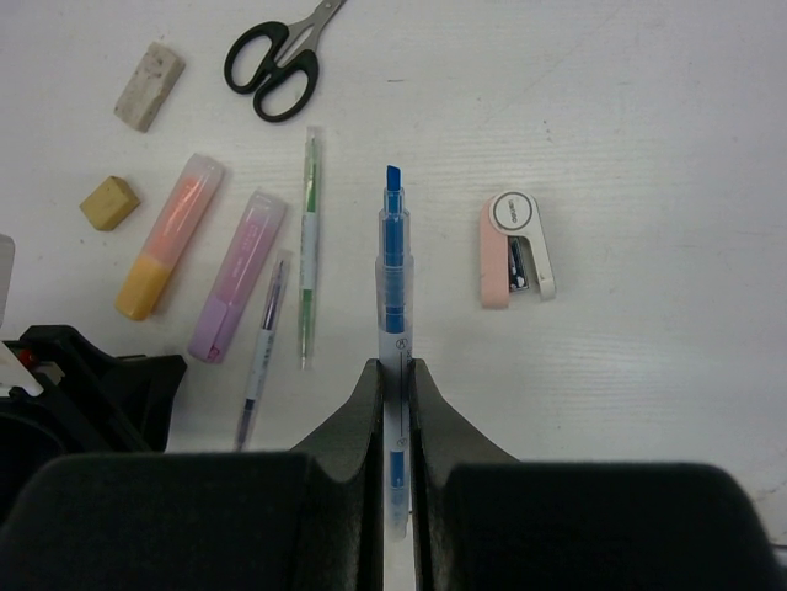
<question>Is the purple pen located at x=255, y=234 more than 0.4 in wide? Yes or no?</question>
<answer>yes</answer>
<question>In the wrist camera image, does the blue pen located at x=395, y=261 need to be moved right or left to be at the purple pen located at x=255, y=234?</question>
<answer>left</answer>
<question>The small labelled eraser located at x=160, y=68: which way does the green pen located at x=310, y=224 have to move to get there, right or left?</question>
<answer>left</answer>
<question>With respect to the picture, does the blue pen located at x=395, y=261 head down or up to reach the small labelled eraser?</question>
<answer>up</answer>
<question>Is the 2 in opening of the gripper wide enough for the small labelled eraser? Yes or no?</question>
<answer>yes</answer>
